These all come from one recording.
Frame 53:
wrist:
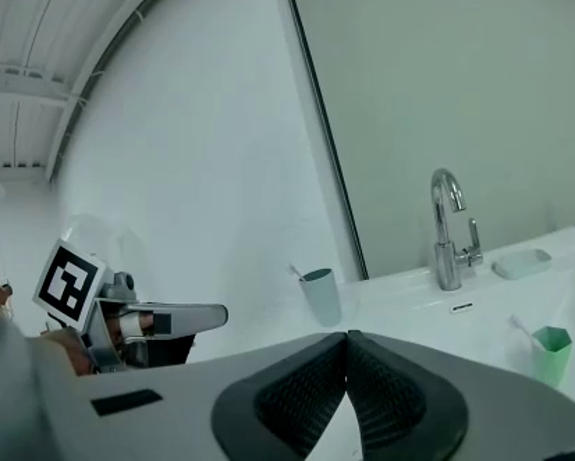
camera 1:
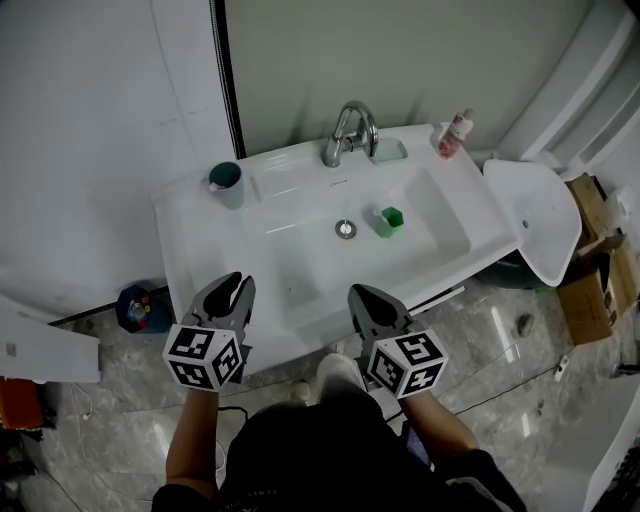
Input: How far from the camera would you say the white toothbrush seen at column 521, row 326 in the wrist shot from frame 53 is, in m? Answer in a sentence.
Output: The camera is 0.226 m from the white toothbrush seen at column 521, row 326 in the wrist shot from frame 53.
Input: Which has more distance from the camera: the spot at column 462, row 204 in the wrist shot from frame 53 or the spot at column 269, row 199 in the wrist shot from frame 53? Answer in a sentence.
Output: It would be the spot at column 269, row 199 in the wrist shot from frame 53.
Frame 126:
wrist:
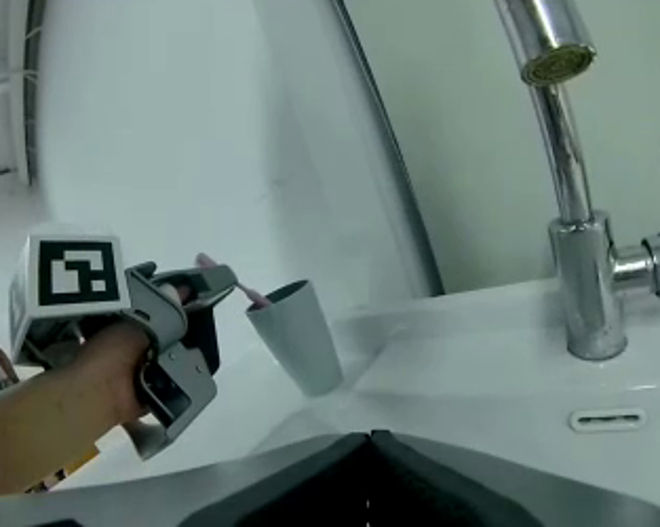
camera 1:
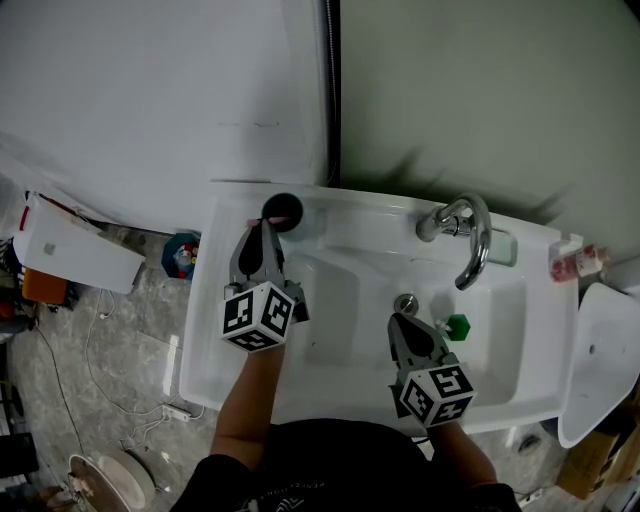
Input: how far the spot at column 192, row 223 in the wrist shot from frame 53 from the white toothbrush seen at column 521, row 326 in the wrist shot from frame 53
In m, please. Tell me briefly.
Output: Best guess: 0.965 m.
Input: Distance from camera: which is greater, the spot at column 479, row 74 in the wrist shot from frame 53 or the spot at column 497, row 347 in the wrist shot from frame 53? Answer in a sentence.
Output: That's the spot at column 479, row 74 in the wrist shot from frame 53.
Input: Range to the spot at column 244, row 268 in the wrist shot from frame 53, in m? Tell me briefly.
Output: Roughly 0.671 m from the viewpoint.
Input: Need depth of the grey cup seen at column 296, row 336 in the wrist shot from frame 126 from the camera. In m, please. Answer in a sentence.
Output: The grey cup seen at column 296, row 336 in the wrist shot from frame 126 sits about 0.326 m away.
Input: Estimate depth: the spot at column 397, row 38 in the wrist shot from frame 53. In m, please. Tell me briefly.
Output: 0.497 m.
